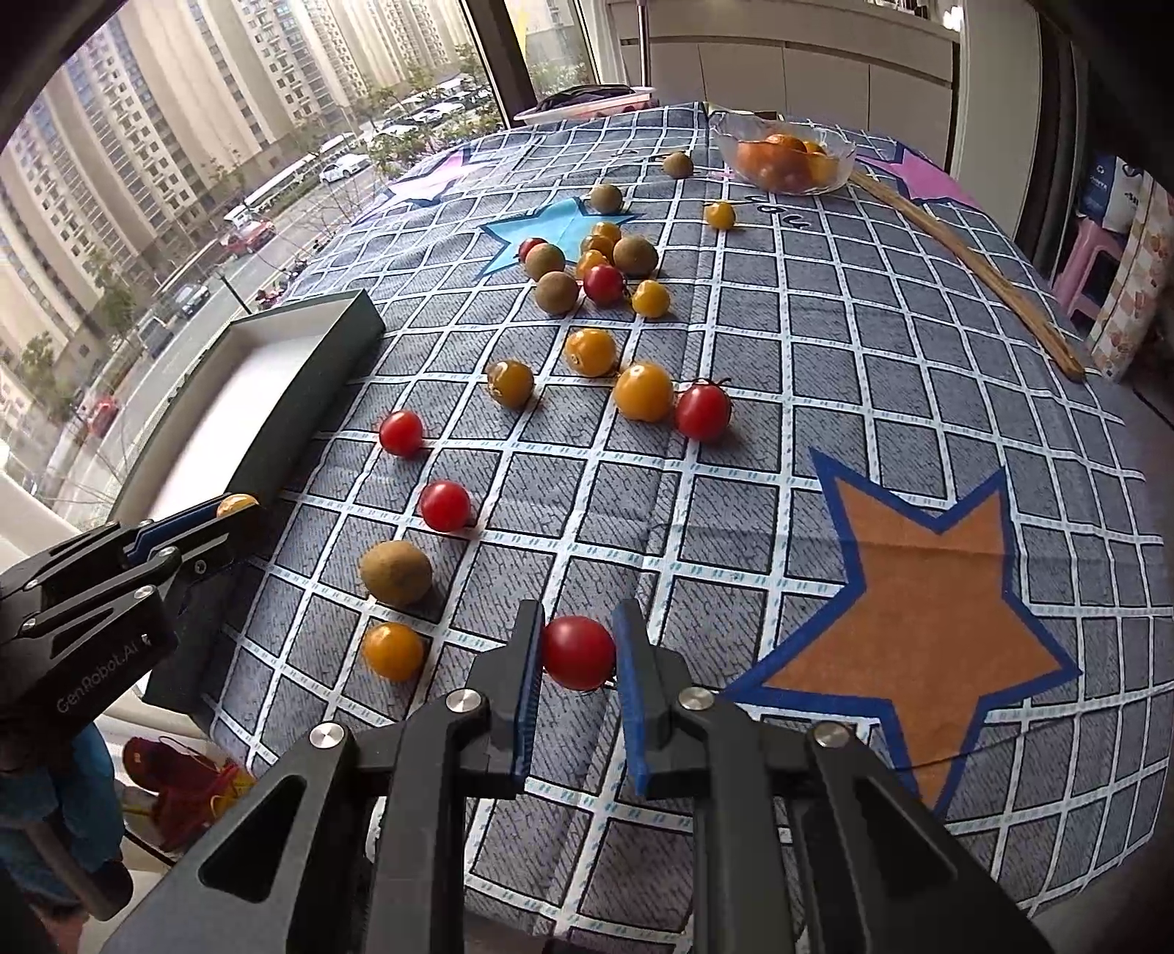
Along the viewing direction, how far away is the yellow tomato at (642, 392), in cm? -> 17.9 centimetres
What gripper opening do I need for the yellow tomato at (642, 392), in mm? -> 25 millimetres
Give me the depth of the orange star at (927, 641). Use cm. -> 11.8 centimetres
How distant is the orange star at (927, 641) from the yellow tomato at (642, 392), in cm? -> 14.8 centimetres
